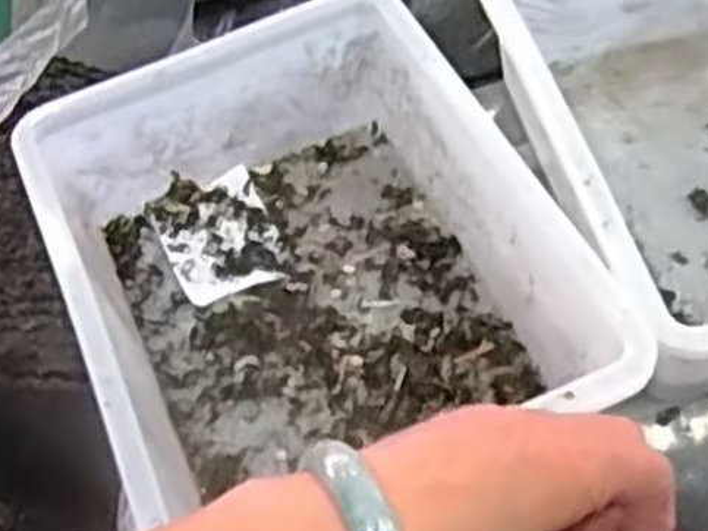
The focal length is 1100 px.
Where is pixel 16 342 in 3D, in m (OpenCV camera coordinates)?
(-0.234, 0.053, 0.755)

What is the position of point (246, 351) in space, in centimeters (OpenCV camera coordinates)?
(-7.1, 5.6, 72.2)

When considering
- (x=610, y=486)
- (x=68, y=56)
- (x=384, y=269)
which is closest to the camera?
(x=610, y=486)

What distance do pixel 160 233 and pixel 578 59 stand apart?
1.163ft

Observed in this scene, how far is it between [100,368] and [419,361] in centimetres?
20.2

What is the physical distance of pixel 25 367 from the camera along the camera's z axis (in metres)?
0.743

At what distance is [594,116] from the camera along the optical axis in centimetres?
83.3

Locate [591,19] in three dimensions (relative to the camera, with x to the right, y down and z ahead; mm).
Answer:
(183, -189, 854)

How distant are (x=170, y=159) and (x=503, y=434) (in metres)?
0.469

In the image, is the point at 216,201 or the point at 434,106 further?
the point at 216,201

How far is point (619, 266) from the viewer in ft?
2.011

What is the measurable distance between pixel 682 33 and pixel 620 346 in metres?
0.391

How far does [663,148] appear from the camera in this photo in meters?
0.811

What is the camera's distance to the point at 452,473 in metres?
0.373

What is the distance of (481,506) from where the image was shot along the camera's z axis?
366 millimetres

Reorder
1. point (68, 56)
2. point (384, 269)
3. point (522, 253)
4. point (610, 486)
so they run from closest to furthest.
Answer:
point (610, 486) → point (522, 253) → point (384, 269) → point (68, 56)

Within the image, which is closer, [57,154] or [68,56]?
[57,154]

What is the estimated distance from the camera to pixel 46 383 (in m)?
0.744

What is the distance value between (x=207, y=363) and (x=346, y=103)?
228 mm

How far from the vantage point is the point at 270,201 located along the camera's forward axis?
0.804 metres

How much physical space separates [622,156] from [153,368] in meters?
0.372

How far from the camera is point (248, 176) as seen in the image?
0.818 meters

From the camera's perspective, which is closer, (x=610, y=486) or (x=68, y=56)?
(x=610, y=486)
